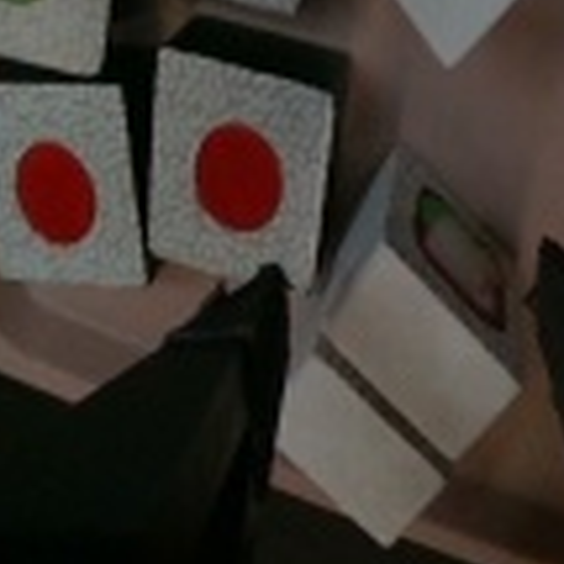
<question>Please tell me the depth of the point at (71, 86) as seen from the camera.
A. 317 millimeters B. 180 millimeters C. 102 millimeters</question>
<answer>B.</answer>
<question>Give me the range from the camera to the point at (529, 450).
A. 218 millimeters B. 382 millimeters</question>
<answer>A.</answer>
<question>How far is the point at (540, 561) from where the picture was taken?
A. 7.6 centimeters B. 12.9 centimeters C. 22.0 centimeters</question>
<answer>C.</answer>
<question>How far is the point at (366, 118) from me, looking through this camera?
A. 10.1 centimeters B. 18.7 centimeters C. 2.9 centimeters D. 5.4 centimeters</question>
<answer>B.</answer>
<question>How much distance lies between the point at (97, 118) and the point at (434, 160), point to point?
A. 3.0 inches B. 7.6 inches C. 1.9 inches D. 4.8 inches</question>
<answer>A.</answer>
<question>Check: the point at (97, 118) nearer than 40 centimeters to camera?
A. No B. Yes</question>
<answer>B.</answer>
